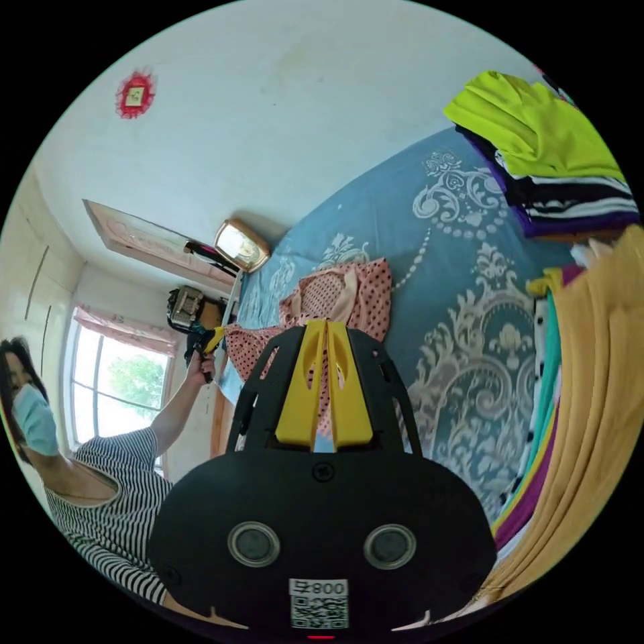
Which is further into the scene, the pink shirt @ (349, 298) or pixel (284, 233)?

Pixel (284, 233), it's more distant.

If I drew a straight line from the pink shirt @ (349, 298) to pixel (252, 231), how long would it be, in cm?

98.6 centimetres

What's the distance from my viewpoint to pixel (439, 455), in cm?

It's about 23.3 centimetres away.

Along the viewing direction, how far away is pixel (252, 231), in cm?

It's roughly 110.4 centimetres from the lens.

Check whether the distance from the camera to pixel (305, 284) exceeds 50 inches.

No.

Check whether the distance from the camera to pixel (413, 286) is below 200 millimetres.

No.

